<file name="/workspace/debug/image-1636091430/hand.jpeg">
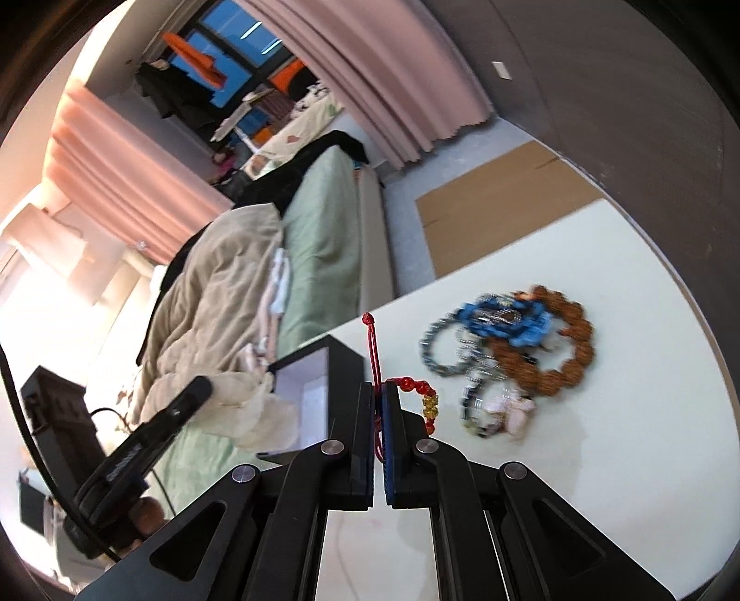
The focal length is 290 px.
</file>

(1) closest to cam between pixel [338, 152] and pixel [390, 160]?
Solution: Pixel [338, 152]
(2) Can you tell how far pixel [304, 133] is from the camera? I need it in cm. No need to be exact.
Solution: ~136 cm
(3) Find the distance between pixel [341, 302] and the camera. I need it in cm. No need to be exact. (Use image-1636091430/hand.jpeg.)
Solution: ~60 cm
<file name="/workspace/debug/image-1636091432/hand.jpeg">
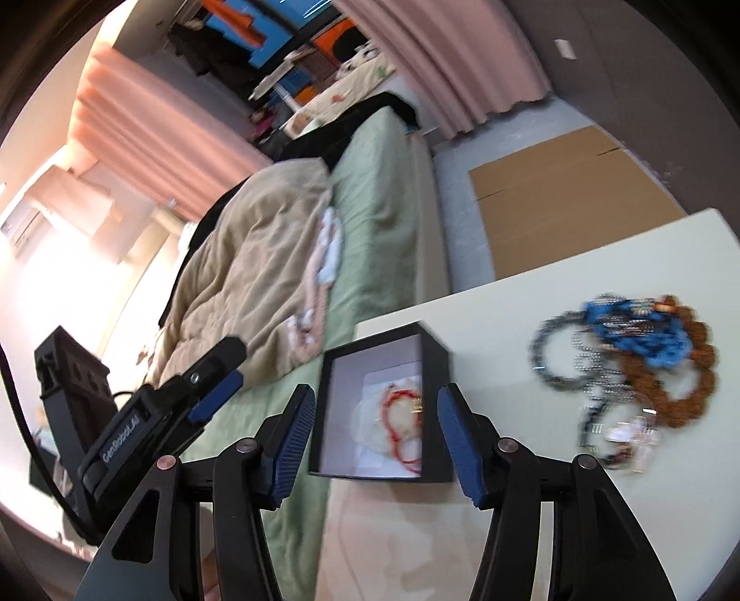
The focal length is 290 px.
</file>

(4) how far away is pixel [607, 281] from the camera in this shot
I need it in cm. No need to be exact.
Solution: ~17 cm
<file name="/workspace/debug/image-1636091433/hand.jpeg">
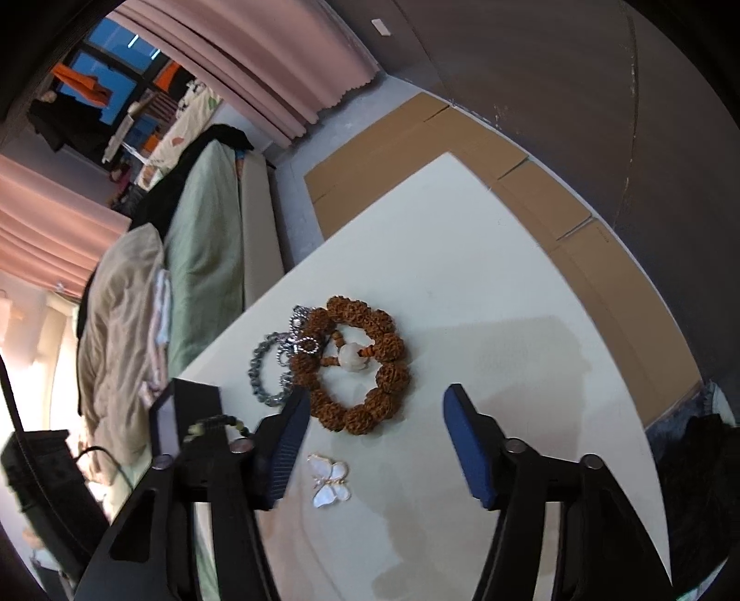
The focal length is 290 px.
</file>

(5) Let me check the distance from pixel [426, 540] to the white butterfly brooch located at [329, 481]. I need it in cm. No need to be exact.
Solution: ~8 cm
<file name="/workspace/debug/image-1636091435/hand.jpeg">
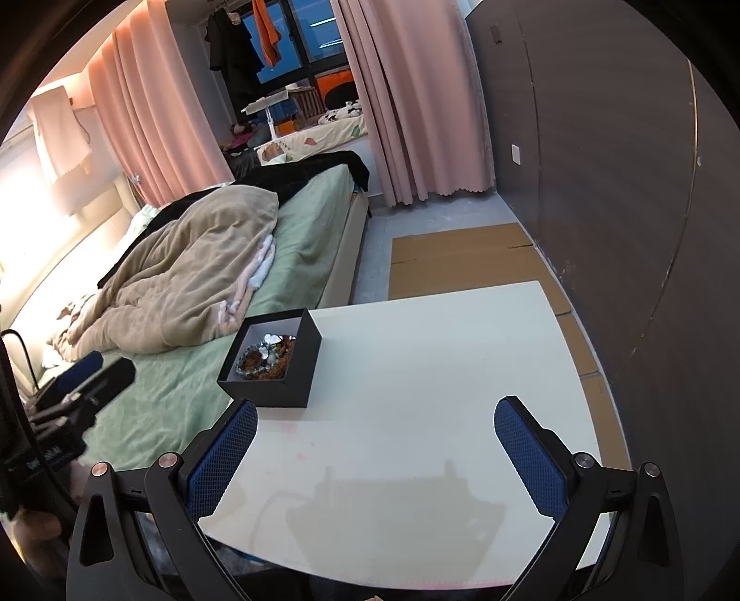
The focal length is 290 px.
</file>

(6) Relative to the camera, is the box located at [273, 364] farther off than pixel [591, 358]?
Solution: No
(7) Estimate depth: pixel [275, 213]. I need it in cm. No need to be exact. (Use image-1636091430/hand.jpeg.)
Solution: ~73 cm
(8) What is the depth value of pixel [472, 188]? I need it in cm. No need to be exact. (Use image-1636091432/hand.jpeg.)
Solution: ~103 cm
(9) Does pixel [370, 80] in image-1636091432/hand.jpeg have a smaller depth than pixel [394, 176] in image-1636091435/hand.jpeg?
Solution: Yes
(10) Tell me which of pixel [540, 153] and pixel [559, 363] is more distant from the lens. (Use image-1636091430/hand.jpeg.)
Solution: Pixel [540, 153]
